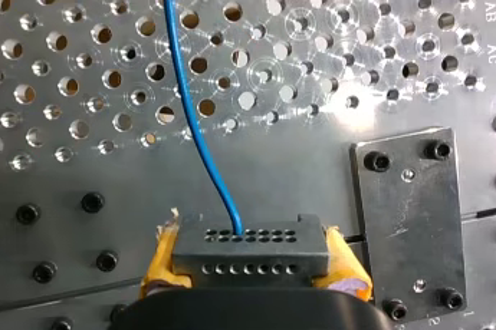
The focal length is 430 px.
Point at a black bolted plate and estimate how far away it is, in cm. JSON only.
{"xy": [406, 215], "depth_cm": 22.1}
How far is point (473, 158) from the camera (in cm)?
22.3
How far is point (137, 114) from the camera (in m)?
0.204
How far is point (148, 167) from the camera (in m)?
0.209
